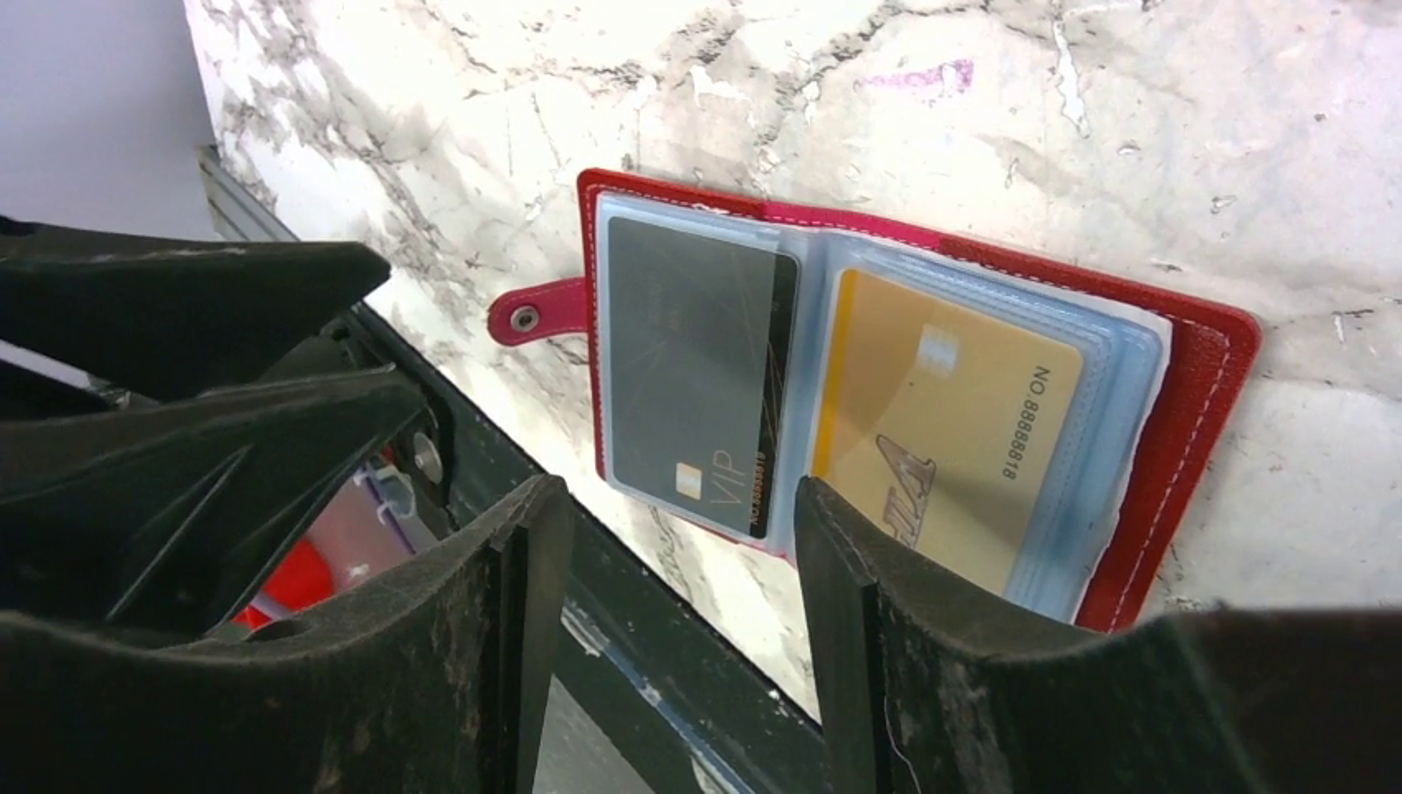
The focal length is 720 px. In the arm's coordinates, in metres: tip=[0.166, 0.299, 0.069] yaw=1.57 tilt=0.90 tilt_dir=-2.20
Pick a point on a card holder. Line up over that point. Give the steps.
Card holder: pixel (805, 331)
Going straight down, the gripper lands at: (816, 427)
Error right in the image ≈ -0.003 m
Error up in the image ≈ 0.024 m
Image right, in the arm's axes = (cos(yaw), sin(yaw)) = (cos(1.57), sin(1.57)) = (0.001, 1.000)
Image up, in the arm's axes = (-sin(yaw), cos(yaw)) = (-1.000, 0.001)
Move = error right × image right + error up × image up = -0.003 × (0.001, 1.000) + 0.024 × (-1.000, 0.001) = (-0.024, -0.003) m
New position = tip + move = (0.166, 0.299) + (-0.024, -0.003) = (0.142, 0.296) m
Distance to move = √((-0.024)² + (-0.003)²) = 0.024 m
Lined up before moving (within 0.02 m)? 0.024 ≥ 0.02, so no
